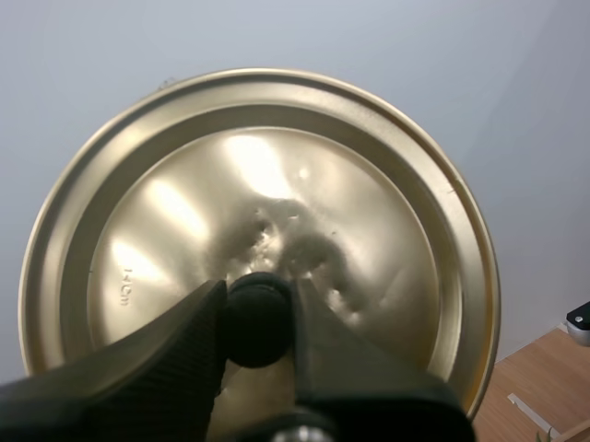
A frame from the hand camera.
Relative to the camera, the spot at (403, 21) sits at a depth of 427 mm.
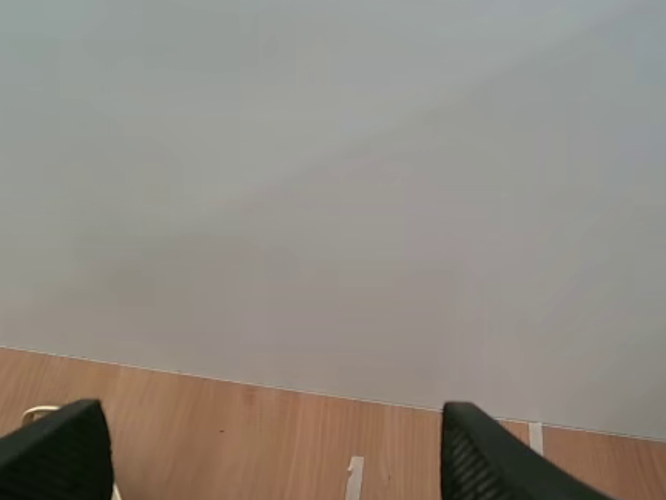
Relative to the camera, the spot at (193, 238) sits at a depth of 453 mm.
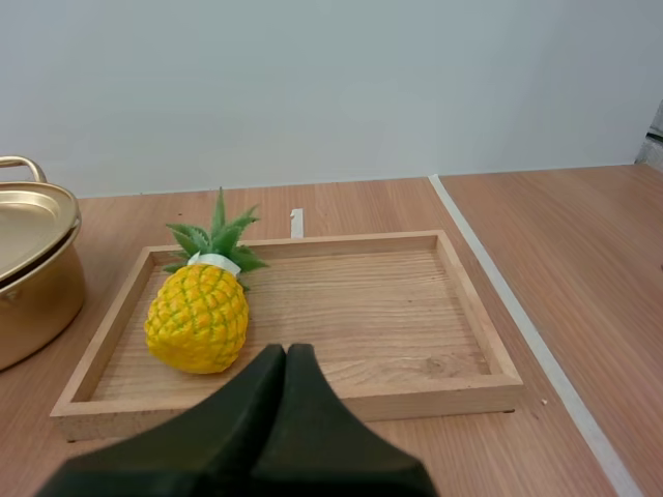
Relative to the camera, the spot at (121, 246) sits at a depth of 387 mm.
